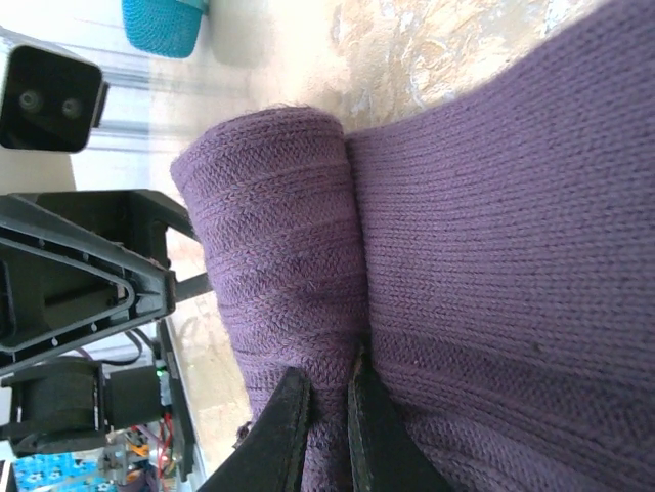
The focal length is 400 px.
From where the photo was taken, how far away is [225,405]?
26.7 centimetres

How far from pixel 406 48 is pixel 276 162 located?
4.1 cm

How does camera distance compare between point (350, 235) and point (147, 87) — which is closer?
point (350, 235)

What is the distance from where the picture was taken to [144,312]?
0.456ft

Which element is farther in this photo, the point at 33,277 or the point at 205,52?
the point at 205,52

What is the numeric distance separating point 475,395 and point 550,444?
0.54 inches

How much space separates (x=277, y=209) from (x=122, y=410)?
44.4 cm

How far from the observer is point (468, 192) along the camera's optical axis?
7.4cm

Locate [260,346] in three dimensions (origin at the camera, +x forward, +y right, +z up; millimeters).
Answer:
(92, -15, -24)

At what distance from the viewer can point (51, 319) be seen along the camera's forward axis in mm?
147

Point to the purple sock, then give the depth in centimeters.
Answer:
(286,236), 9.0 centimeters

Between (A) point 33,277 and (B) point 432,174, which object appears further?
(A) point 33,277

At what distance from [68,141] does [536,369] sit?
0.20 meters

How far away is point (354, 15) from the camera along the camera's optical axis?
0.367ft

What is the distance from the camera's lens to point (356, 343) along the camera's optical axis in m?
0.09

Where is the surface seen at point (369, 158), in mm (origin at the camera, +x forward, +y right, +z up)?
(100, 11, 21)

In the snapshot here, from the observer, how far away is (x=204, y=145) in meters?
0.09

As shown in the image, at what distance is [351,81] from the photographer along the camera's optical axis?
11.5cm
